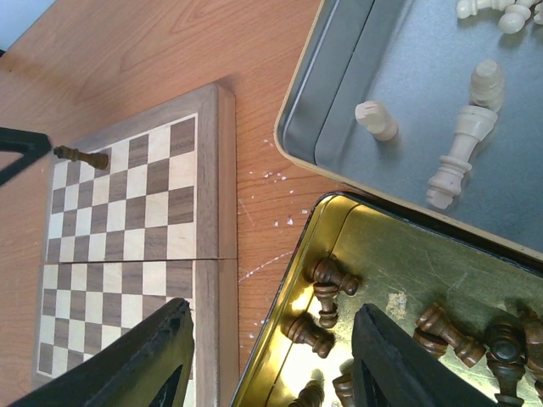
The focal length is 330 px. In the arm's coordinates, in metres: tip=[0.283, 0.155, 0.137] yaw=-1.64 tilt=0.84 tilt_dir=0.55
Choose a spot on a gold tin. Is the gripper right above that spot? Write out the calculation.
Gold tin: at (399, 254)
Spot straight below the gripper: (391, 285)
Offset right in the image ≈ 0.005 m
Offset up in the image ≈ 0.017 m
Image right, in the arm's axes = (cos(yaw), sin(yaw)) = (cos(-1.64), sin(-1.64)) = (-0.069, -0.998)
Image up, in the arm's axes = (-sin(yaw), cos(yaw)) = (0.998, -0.069)
Move = offset right × image right + offset up × image up = 0.005 × (-0.069, -0.998) + 0.017 × (0.998, -0.069) = (0.017, -0.006) m
Goal = tip + move = (0.283, 0.155) + (0.017, -0.006) = (0.300, 0.149) m
Distance to move = √(0.017² + (-0.006)²) = 0.018 m
Lined up (within 0.02 m)? 0.018 < 0.02, so yes
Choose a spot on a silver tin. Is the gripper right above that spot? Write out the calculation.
Silver tin: at (407, 93)
Spot straight below the gripper: (391, 285)
Offset right in the image ≈ 0.017 m
Offset up in the image ≈ 0.117 m
Image right, in the arm's axes = (cos(yaw), sin(yaw)) = (cos(-1.64), sin(-1.64)) = (-0.069, -0.998)
Image up, in the arm's axes = (-sin(yaw), cos(yaw)) = (0.998, -0.069)
Move = offset right × image right + offset up × image up = 0.017 × (-0.069, -0.998) + 0.117 × (0.998, -0.069) = (0.116, -0.025) m
Goal = tip + move = (0.283, 0.155) + (0.116, -0.025) = (0.399, 0.130) m
Distance to move = √(0.116² + (-0.025)²) = 0.119 m
Lined up (within 0.02 m)? 0.119 ≥ 0.02, so no
